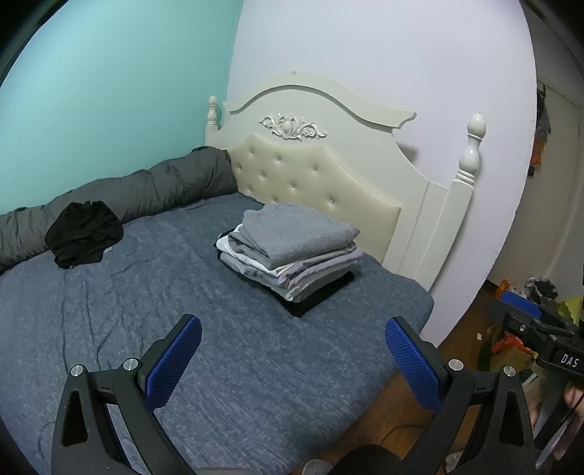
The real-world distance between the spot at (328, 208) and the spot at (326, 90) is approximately 16.9 inches.
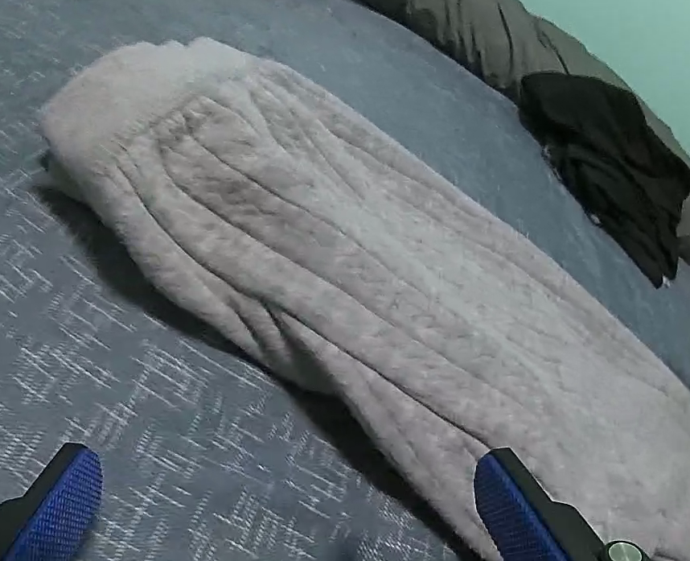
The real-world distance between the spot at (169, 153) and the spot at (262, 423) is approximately 4.0 inches.
